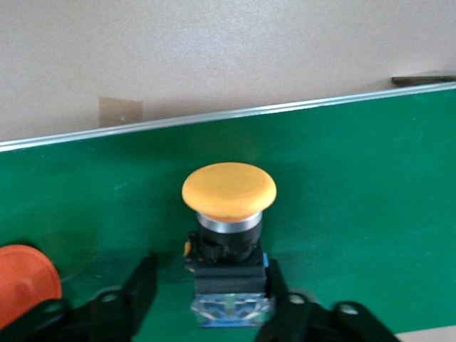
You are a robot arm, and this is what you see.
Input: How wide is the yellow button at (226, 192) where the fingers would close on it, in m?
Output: Somewhere near 0.039 meters.
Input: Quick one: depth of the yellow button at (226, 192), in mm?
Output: Roughly 112 millimeters from the viewpoint.
